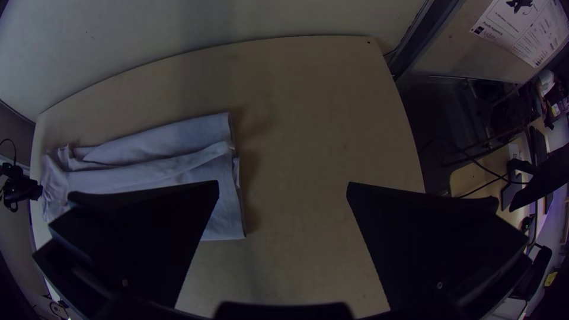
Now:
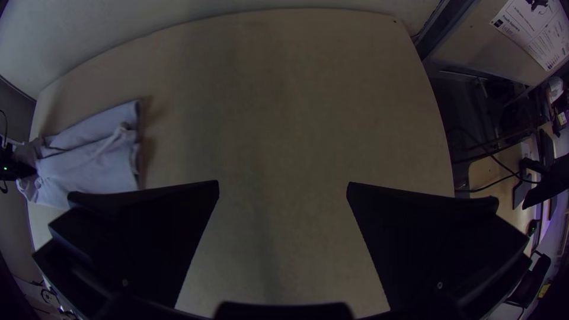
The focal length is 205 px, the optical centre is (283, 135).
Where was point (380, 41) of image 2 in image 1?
[352, 64]
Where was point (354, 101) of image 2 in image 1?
[324, 128]
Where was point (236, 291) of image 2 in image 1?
[227, 296]
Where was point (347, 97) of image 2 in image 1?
[317, 124]
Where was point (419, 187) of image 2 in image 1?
hidden
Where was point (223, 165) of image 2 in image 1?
hidden
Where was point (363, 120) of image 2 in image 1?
[332, 145]
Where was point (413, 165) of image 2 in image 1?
[382, 182]
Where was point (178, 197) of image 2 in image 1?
on the gripper
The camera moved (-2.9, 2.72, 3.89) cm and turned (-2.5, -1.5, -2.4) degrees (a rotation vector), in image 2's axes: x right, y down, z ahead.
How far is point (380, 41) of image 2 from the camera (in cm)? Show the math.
In image 1: (352, 64)
Lens distortion: too large to triangulate
Depth by eye ~ 32.2 cm
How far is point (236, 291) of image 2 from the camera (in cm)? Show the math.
In image 1: (227, 296)
Lens distortion: too large to triangulate
Depth by eye ~ 21.2 cm
